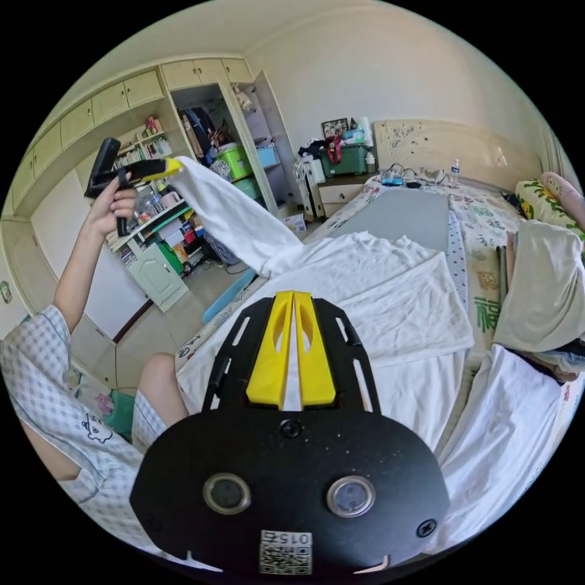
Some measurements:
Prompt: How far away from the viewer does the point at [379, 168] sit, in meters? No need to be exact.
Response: 1.62

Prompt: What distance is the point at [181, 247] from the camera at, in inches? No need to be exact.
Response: 82

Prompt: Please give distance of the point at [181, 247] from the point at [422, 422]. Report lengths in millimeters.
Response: 2813

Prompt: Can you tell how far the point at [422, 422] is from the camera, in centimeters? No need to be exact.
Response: 21

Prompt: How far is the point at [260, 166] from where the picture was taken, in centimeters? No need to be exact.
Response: 211

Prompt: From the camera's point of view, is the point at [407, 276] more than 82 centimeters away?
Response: no

